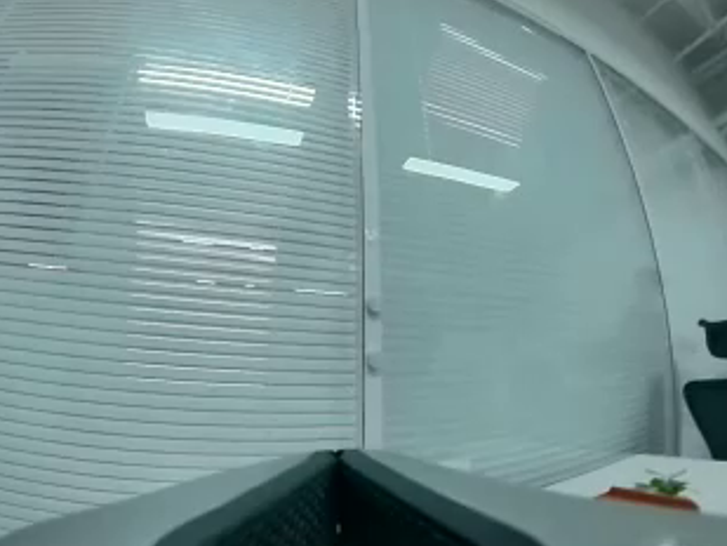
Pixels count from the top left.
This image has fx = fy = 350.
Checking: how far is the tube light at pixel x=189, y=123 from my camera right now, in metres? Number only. 0.637
